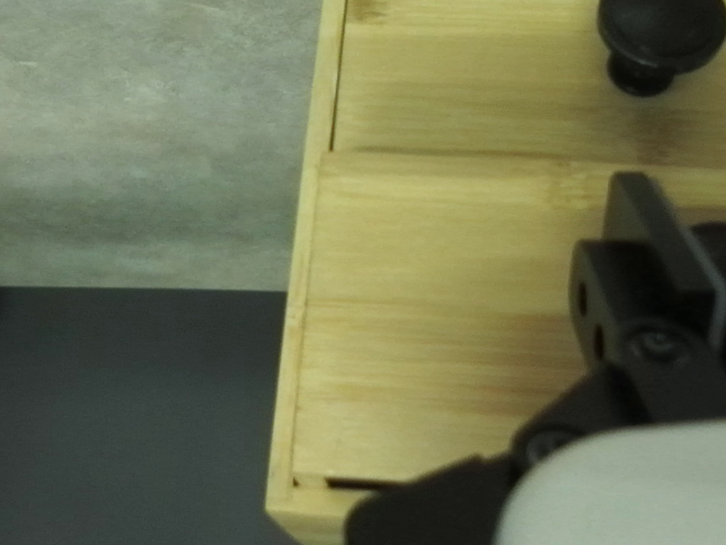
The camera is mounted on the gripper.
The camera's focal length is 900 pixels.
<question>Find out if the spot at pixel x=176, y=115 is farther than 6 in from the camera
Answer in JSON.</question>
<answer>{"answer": true}</answer>
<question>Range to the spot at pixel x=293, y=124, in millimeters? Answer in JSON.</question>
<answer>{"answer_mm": 368}</answer>
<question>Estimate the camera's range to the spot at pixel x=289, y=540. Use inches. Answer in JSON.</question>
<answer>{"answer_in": 22.5}</answer>
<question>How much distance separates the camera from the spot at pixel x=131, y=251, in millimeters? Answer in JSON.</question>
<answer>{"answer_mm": 521}</answer>
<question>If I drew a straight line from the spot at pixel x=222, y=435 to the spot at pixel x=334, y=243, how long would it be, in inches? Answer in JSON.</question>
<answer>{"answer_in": 16.5}</answer>
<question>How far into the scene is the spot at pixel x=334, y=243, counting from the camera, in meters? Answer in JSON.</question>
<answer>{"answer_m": 0.200}</answer>
